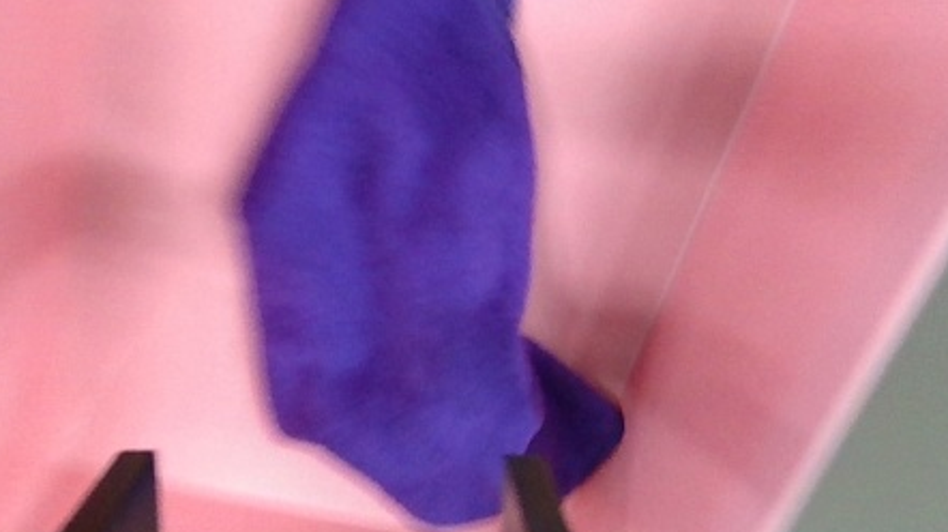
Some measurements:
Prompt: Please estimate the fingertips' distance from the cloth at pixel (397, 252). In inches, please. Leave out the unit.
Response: 5

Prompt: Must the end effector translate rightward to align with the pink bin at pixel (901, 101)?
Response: Yes

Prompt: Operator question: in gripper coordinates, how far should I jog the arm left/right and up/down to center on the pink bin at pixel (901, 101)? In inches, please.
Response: 6 right; 3 up

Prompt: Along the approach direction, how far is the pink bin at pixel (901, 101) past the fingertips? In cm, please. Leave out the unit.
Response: 6

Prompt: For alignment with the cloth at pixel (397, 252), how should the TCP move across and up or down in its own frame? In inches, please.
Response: 1 right; 1 up

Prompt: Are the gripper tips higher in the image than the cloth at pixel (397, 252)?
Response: No

